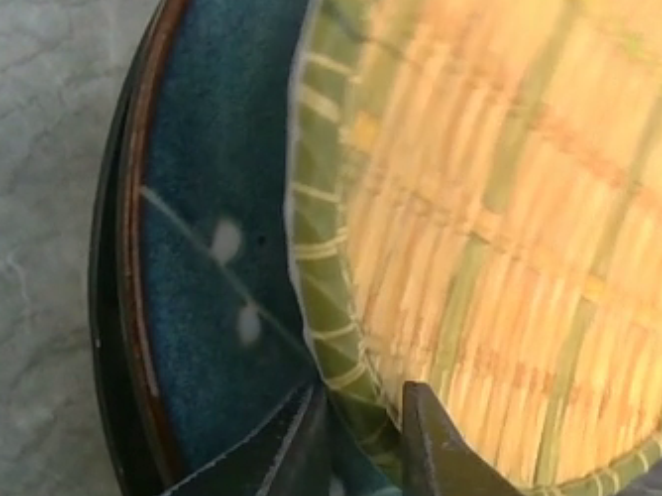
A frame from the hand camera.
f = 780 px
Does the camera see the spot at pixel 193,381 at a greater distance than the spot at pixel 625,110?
Nope.
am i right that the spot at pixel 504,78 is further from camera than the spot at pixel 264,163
Yep.
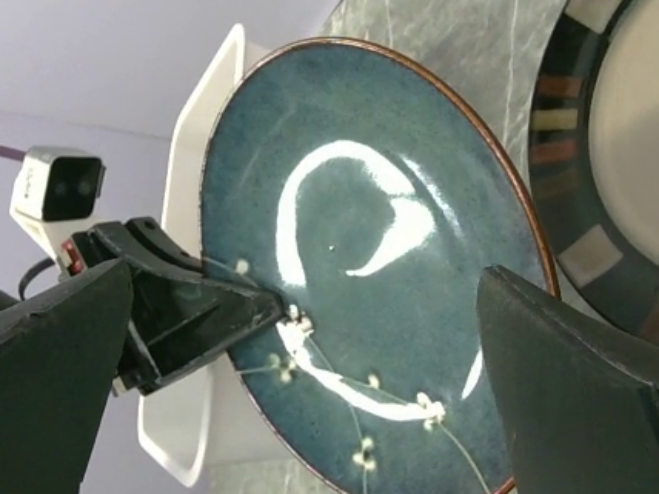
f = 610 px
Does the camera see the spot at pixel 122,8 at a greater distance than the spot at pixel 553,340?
Yep.
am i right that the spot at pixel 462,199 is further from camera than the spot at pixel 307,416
Nope.
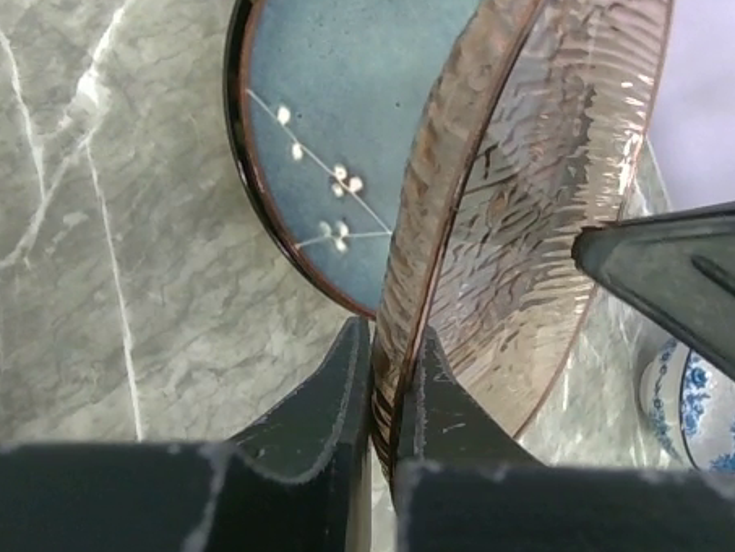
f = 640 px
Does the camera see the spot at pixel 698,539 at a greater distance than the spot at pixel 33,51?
Nope.
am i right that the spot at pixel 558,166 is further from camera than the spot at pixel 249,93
Nope.
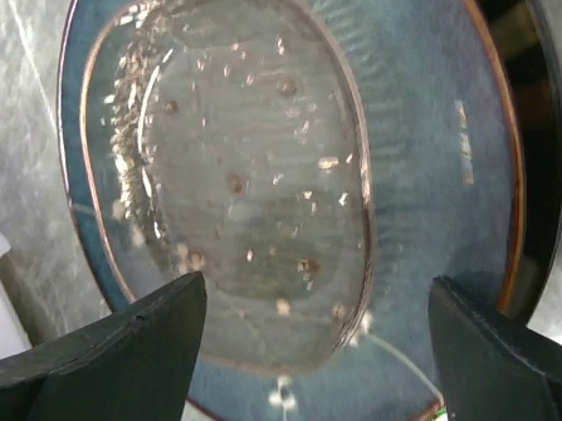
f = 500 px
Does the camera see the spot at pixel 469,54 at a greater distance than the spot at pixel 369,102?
Nope.
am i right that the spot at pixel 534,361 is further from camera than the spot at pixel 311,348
Nope.
